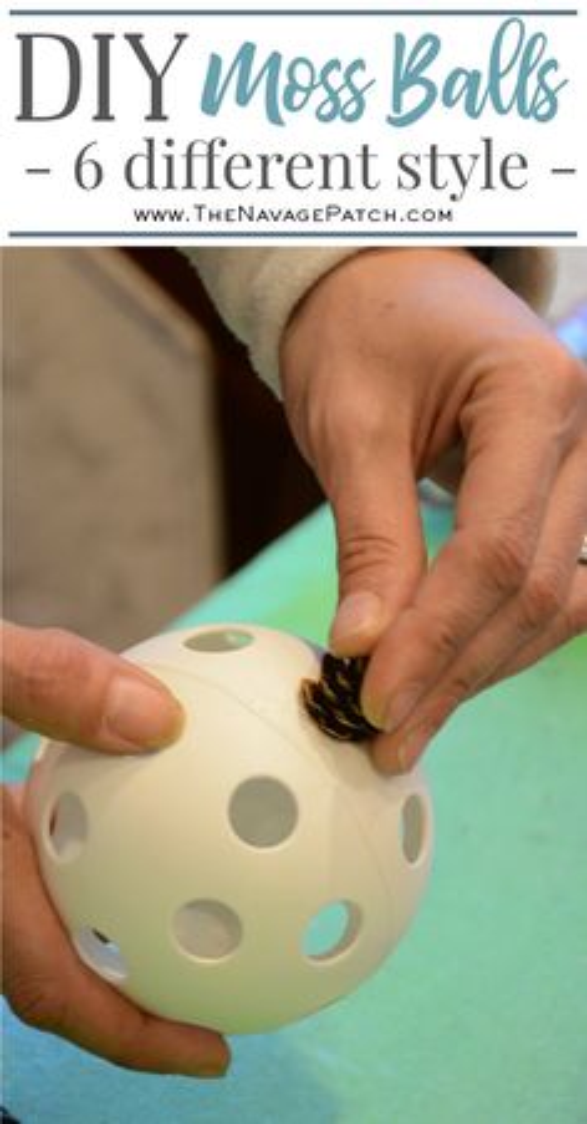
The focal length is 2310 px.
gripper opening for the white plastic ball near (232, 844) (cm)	8.9
